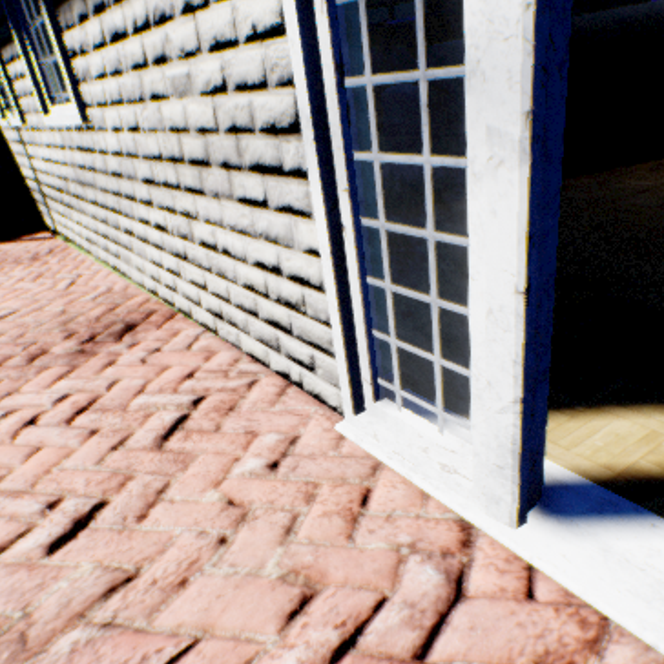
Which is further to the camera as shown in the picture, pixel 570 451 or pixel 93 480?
pixel 93 480

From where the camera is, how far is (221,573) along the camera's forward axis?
1557 mm

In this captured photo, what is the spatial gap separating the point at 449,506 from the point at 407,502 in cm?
20

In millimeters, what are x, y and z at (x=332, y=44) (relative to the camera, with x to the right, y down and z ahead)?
(-3, -682, 1512)

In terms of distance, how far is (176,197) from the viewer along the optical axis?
8.76ft

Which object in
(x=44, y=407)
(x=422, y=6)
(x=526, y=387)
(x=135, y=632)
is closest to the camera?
(x=526, y=387)

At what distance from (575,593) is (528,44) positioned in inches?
43.4

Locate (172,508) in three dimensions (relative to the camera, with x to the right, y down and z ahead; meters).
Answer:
(-0.53, 0.58, 1.84)

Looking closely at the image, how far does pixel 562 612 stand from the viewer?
1.35 metres

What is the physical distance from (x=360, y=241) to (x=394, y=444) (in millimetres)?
618

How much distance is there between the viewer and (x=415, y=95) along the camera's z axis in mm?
4218

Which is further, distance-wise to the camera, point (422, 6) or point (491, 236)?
point (422, 6)

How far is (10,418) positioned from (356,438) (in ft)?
5.38

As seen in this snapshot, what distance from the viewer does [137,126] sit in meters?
2.75

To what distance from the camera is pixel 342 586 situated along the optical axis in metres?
1.48

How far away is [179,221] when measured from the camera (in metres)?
2.74

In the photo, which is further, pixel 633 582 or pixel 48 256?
pixel 48 256

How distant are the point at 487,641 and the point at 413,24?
8.69m

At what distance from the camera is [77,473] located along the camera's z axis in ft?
6.80

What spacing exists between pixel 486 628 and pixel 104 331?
8.97ft

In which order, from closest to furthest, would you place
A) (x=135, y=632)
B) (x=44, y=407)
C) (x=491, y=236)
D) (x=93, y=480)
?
(x=491, y=236) < (x=135, y=632) < (x=93, y=480) < (x=44, y=407)

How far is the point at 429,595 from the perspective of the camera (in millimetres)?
1428

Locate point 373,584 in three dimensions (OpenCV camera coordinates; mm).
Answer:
(107, 670, 1476)
